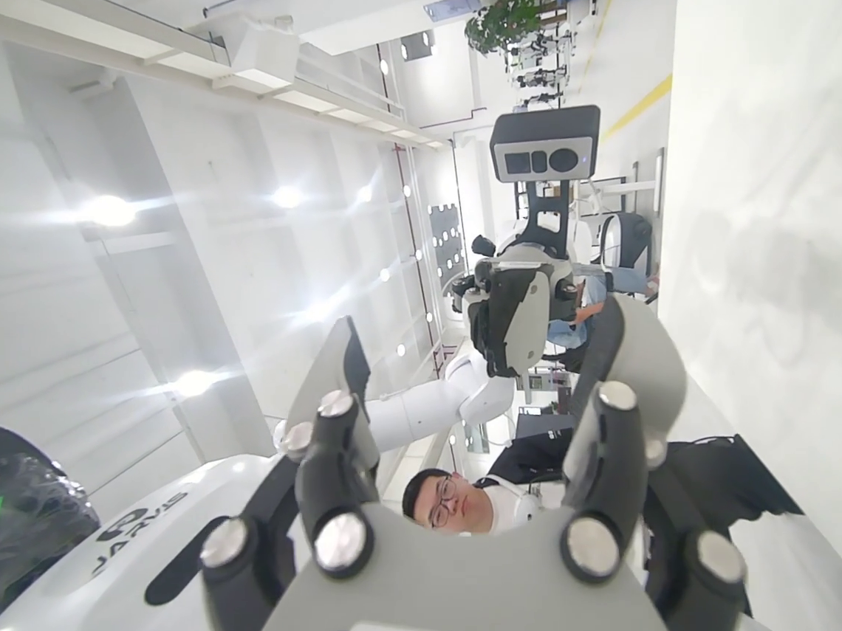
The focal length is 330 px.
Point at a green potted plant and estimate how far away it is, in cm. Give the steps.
Pixel: (502, 23)
Endpoints: (468, 42), (537, 4)
Apparent span = √((537 − 468)² + (42 − 4)²) = 79 px
Real span ≈ 97.7 cm
Distance = focal length × real span / apparent span = 330 × 97.7 / 79 = 408.1 cm
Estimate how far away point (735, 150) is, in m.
0.308
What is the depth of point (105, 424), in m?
3.595
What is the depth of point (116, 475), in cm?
364.4
